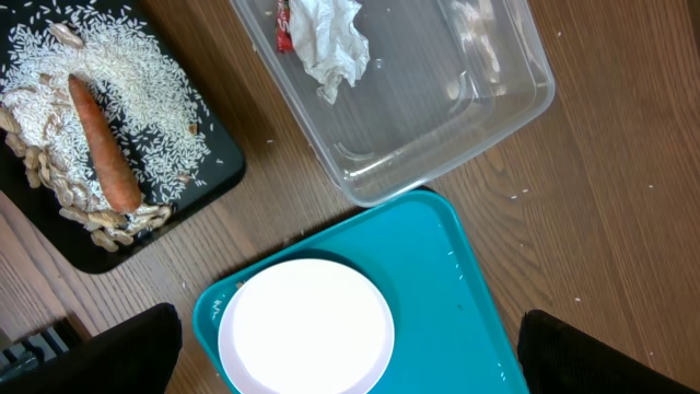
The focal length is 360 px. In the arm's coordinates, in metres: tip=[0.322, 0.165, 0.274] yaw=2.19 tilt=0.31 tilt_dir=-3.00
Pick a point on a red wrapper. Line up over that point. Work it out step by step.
Red wrapper: pixel (286, 47)
Spot straight below the gripper: (310, 183)
Gap right in the picture ~ -0.022 m
Gap up in the picture ~ 0.128 m
Picture right, in the arm's axes = (cos(yaw), sin(yaw)) = (cos(2.19), sin(2.19)) = (-0.580, 0.814)
Picture up, in the arm's axes = (-sin(yaw), cos(yaw)) = (-0.814, -0.580)
Move = gap right * picture right + gap up * picture up = -0.022 * (-0.580, 0.814) + 0.128 * (-0.814, -0.580) = (-0.091, -0.092) m
Goal = tip + move = (0.322, 0.165) + (-0.091, -0.092) = (0.231, 0.073) m
Distance to move = sqrt((-0.091)**2 + (-0.092)**2) = 0.129 m
Lined up already (within 0.02 m)? 0.129 >= 0.02, so no
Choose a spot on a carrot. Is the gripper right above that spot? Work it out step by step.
Carrot: pixel (115, 175)
Spot straight below the gripper: (310, 183)
Gap right in the picture ~ -0.173 m
Gap up in the picture ~ 0.013 m
Picture right, in the arm's axes = (cos(yaw), sin(yaw)) = (cos(2.19), sin(2.19)) = (-0.580, 0.814)
Picture up, in the arm's axes = (-sin(yaw), cos(yaw)) = (-0.814, -0.580)
Move = gap right * picture right + gap up * picture up = -0.173 * (-0.580, 0.814) + 0.013 * (-0.814, -0.580) = (0.090, -0.148) m
Goal = tip + move = (0.322, 0.165) + (0.090, -0.148) = (0.412, 0.017) m
Distance to move = sqrt(0.090**2 + (-0.148)**2) = 0.173 m
Lined up (within 0.02 m)? 0.173 >= 0.02, so no
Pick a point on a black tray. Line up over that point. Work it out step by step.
Black tray: pixel (67, 234)
Spot straight below the gripper: (310, 183)
Gap right in the picture ~ -0.230 m
Gap up in the picture ~ -0.045 m
Picture right, in the arm's axes = (cos(yaw), sin(yaw)) = (cos(2.19), sin(2.19)) = (-0.580, 0.814)
Picture up, in the arm's axes = (-sin(yaw), cos(yaw)) = (-0.814, -0.580)
Move = gap right * picture right + gap up * picture up = -0.230 * (-0.580, 0.814) + (-0.045) * (-0.814, -0.580) = (0.170, -0.161) m
Goal = tip + move = (0.322, 0.165) + (0.170, -0.161) = (0.492, 0.004) m
Distance to move = sqrt(0.170**2 + (-0.161)**2) = 0.234 m
Lined up already (within 0.02 m)? 0.234 >= 0.02, so no
